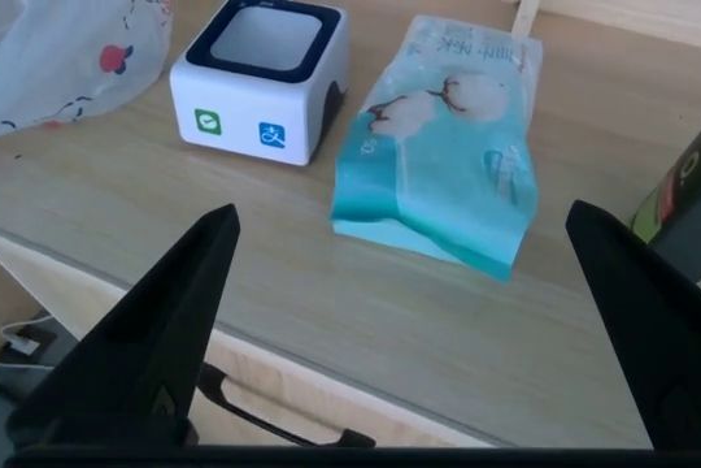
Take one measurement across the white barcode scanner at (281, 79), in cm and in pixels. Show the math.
Physical span ≈ 11.9 cm
Endpoints: (179, 58), (344, 92)
Span in pixels = √((344 - 179)² + (92 - 58)²) = 168 px
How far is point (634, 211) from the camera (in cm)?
29.8
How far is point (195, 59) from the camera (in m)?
0.277
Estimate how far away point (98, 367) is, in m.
0.072
